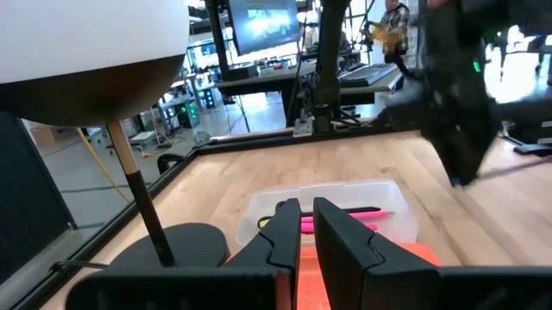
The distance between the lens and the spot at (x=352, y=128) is 75.0 centimetres.
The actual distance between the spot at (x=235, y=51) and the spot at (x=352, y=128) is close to 69.6 centimetres.
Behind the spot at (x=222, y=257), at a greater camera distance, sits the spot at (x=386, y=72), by 83.4 centimetres.
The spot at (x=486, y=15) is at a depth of 25.0 centimetres.
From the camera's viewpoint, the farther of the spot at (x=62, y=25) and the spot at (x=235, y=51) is the spot at (x=235, y=51).
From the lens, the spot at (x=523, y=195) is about 39.0 centimetres away.
